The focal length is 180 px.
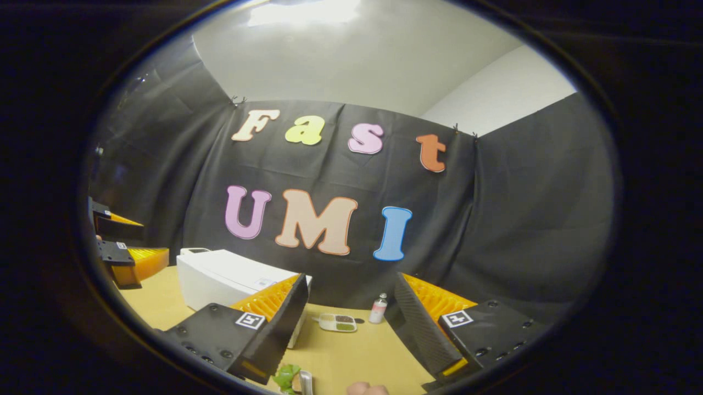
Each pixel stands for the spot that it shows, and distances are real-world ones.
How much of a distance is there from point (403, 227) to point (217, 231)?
101.4cm

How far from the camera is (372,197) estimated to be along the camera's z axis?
88.8 cm

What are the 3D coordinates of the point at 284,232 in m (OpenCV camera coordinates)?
(-0.333, 0.178, 0.815)

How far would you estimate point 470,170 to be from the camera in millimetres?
912

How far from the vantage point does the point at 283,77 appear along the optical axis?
141.9 cm

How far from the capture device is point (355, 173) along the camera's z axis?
0.91 m

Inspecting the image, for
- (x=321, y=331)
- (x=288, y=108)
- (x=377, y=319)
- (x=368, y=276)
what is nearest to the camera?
(x=321, y=331)

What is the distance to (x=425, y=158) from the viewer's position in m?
0.94

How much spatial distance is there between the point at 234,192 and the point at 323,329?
34.44 inches

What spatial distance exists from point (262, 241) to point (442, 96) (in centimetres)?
236.6

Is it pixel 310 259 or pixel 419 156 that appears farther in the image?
pixel 419 156

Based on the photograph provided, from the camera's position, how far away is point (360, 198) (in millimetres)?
882

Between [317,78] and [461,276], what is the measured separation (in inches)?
94.77

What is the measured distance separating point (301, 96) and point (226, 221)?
1.97m

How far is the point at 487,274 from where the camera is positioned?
1.883 ft

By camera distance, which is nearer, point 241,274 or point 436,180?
point 241,274

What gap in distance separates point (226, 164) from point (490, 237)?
1501 mm

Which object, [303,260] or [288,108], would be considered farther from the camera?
[288,108]

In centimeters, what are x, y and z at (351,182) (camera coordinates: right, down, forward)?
(-0.1, -10.7, 89.6)

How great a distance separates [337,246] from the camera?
827mm

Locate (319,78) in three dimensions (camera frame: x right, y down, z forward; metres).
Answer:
(-0.366, -1.582, 1.515)

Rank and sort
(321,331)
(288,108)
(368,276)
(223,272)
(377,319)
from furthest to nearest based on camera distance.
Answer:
(288,108) → (368,276) → (377,319) → (321,331) → (223,272)

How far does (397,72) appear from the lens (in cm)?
133.2
